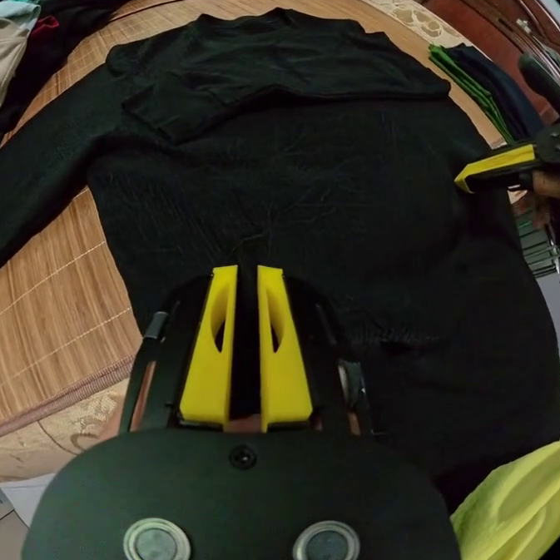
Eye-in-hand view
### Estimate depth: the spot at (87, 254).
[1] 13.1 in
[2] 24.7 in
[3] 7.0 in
[3]

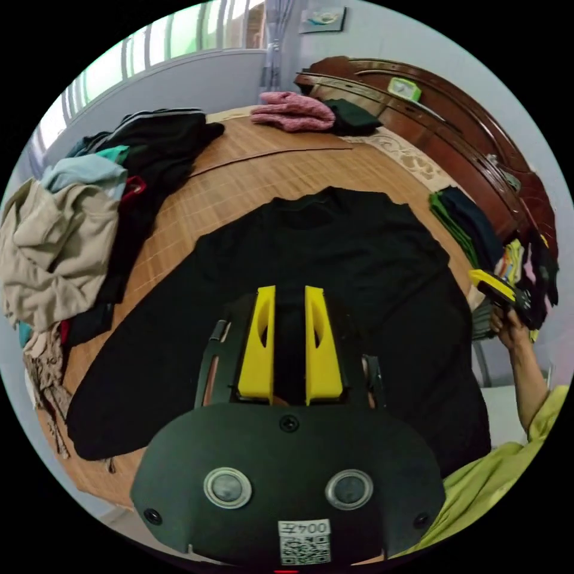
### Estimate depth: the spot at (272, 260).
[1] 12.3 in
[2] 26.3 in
[1]

